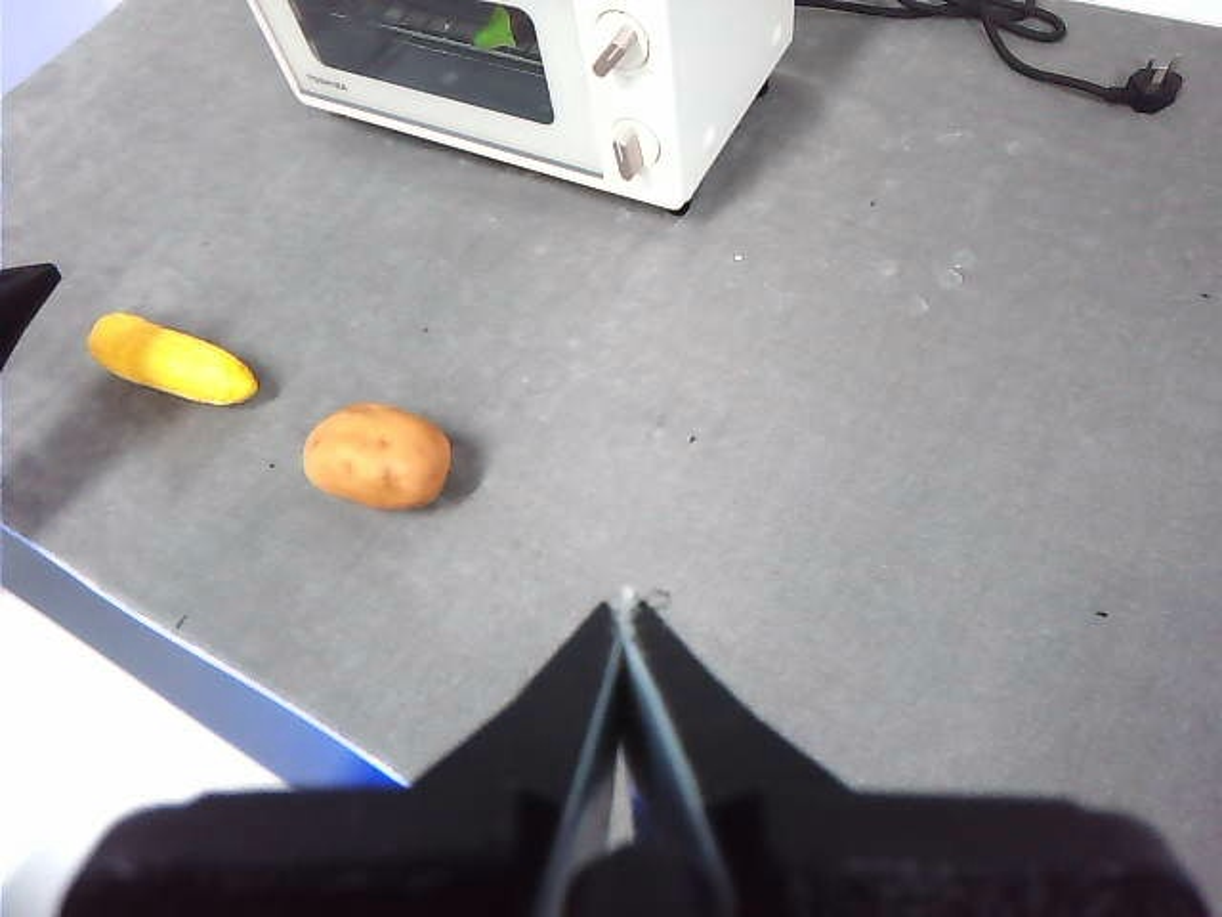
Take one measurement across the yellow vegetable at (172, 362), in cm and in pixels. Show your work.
Actual span ≈ 4.1 cm
Edge pixels: (163, 390), (183, 333)
Apparent span = √((183 - 163)² + (390 - 333)²) = 60 px
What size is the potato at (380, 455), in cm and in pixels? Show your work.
Actual span ≈ 8.6 cm
Edge pixels: (310, 435), (445, 475)
Apparent span = √((445 - 310)² + (475 - 435)²) = 141 px
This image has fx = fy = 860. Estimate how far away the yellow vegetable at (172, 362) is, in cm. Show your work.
Depth = focal length × actual span / apparent span = 860 × 4.1 / 60 = 58.8 cm
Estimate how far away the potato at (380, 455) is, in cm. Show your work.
Depth = focal length × actual span / apparent span = 860 × 8.6 / 141 = 52.5 cm
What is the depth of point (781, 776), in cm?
8.2
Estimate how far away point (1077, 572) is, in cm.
47.7
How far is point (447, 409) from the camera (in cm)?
58.0
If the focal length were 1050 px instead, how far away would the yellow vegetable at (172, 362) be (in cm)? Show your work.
Depth = focal length × actual span / apparent span = 1050 × 4.1 / 60 = 71.8 cm
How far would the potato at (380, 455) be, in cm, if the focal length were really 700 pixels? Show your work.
Depth = focal length × actual span / apparent span = 700 × 8.6 / 141 = 42.7 cm
